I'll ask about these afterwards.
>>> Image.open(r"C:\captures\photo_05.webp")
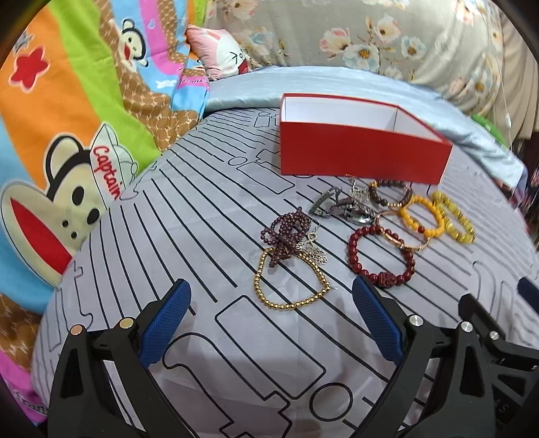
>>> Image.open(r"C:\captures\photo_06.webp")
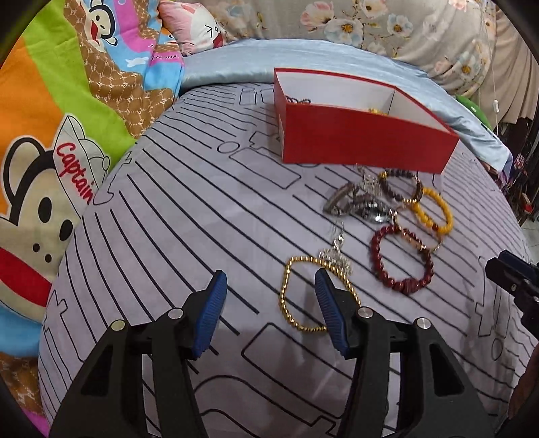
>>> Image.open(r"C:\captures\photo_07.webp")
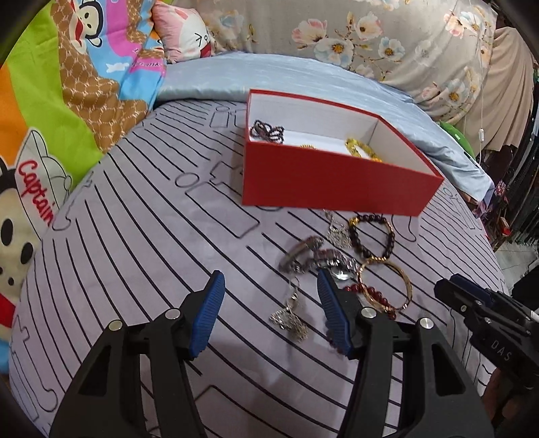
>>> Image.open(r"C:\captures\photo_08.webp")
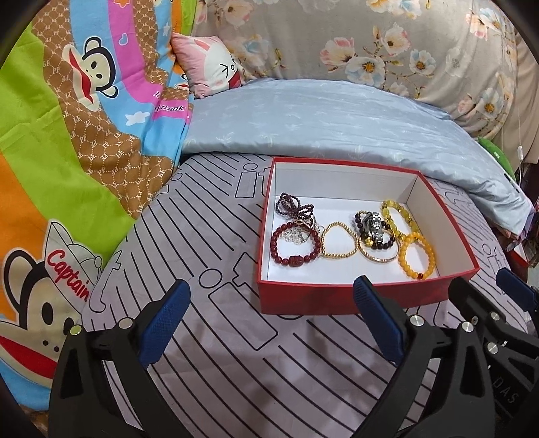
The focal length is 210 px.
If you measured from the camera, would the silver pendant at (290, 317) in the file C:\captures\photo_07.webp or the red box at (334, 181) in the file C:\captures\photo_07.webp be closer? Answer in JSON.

{"result": "silver pendant"}

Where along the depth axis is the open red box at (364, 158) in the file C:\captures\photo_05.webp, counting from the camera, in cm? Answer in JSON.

{"result_cm": 21.3}

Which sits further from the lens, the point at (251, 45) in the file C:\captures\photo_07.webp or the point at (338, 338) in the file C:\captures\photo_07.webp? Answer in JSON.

{"result": "point at (251, 45) in the file C:\\captures\\photo_07.webp"}

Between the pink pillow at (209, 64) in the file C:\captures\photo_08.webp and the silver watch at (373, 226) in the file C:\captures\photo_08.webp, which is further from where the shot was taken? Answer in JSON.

{"result": "pink pillow"}

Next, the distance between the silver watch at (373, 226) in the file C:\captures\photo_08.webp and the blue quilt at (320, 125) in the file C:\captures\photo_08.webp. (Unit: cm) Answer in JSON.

{"result_cm": 30.8}

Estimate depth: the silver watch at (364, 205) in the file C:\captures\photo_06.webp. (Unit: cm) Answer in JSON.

{"result_cm": 16.1}

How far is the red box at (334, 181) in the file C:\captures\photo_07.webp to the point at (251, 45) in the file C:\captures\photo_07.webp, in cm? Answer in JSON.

{"result_cm": 113.5}

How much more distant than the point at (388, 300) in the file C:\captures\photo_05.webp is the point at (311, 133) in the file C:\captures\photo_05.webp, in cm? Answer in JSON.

{"result_cm": 11.9}

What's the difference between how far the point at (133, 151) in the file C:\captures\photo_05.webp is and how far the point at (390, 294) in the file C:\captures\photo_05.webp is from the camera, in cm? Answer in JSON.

{"result_cm": 13.4}

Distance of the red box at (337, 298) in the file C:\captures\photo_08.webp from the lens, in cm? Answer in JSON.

{"result_cm": 14.8}

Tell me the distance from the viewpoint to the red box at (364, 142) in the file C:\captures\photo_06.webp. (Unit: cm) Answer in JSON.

{"result_cm": 18.2}

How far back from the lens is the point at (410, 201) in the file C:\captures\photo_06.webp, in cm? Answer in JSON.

{"result_cm": 16.6}

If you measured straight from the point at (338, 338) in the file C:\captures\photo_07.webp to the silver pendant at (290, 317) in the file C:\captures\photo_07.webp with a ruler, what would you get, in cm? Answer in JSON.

{"result_cm": 6.1}

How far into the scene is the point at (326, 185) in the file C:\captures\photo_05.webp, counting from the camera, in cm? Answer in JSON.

{"result_cm": 22.4}

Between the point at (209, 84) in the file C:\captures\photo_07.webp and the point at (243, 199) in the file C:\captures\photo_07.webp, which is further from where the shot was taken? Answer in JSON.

{"result": "point at (209, 84) in the file C:\\captures\\photo_07.webp"}

